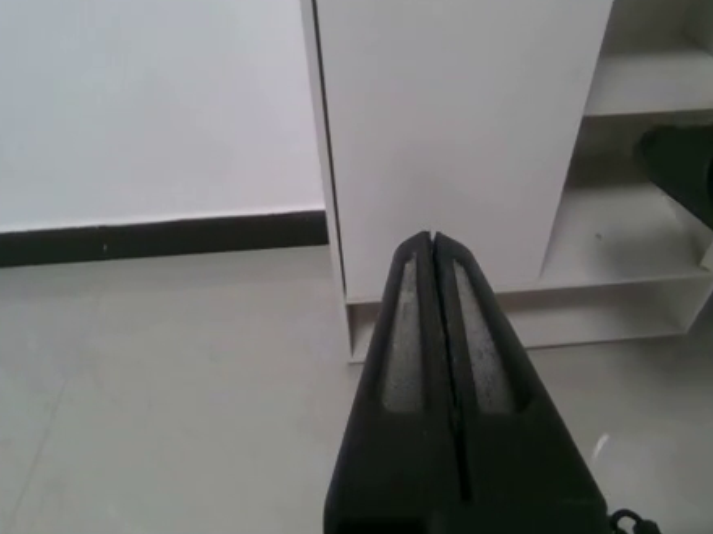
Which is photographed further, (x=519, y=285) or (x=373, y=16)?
(x=519, y=285)

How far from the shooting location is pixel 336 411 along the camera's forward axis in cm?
77.7

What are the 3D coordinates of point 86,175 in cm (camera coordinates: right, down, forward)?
(-44.2, -15.0, 88.8)

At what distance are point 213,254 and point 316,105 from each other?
527 millimetres

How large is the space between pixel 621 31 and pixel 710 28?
114 mm

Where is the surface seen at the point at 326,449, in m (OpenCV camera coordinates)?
(-0.043, 0.257, 0.742)

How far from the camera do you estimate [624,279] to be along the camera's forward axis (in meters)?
0.74

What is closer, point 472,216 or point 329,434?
point 472,216

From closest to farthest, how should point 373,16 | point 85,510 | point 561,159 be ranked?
point 373,16
point 561,159
point 85,510

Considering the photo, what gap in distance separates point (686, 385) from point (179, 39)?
914 millimetres

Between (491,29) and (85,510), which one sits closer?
(491,29)

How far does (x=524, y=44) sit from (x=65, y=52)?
2.083 feet

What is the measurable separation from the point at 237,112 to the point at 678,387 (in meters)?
0.81

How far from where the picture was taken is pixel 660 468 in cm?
69.9

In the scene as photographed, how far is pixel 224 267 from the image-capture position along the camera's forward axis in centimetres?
95.6

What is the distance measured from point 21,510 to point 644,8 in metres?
1.11

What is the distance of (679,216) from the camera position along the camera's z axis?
79.2 cm

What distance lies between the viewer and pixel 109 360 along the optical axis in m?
0.85

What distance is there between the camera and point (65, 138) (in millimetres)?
845

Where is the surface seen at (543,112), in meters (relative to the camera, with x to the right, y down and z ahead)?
(0.195, -0.162, 0.544)

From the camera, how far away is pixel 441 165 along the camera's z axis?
1.906 ft

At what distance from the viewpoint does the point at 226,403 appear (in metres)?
0.80

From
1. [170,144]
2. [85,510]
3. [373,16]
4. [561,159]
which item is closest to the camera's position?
[373,16]
